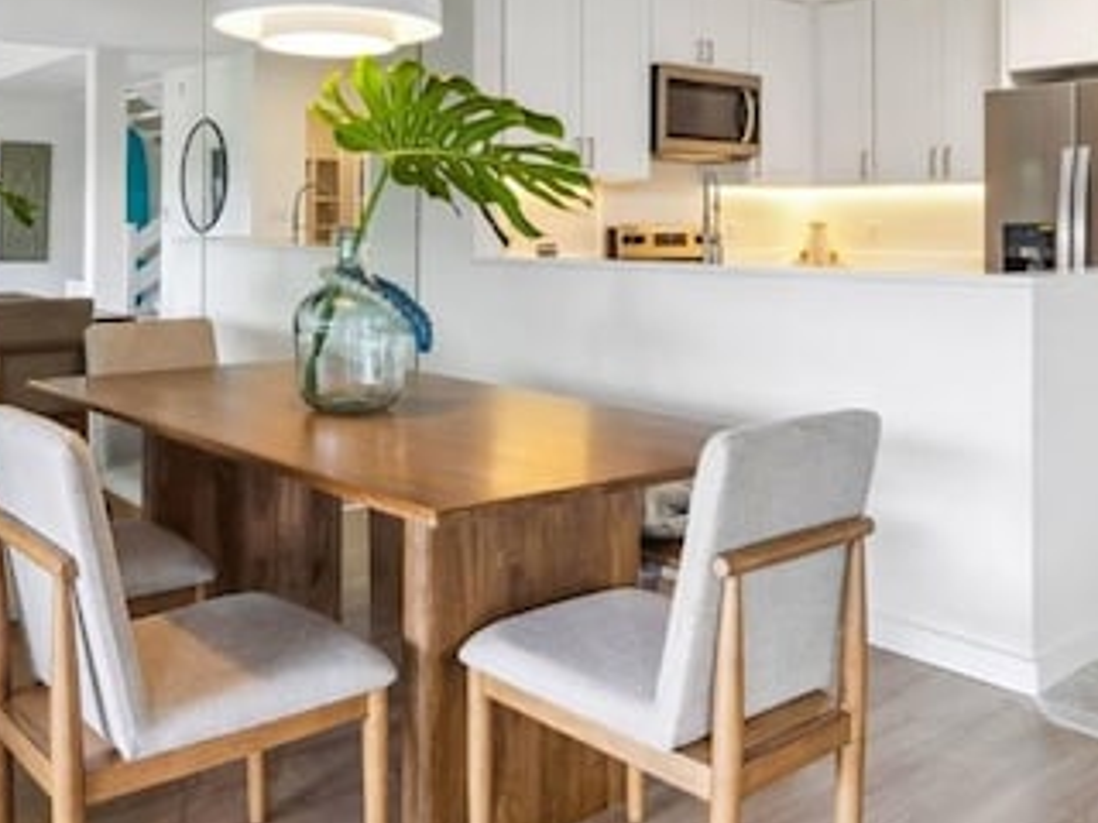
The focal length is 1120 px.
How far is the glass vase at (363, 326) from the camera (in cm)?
237.5
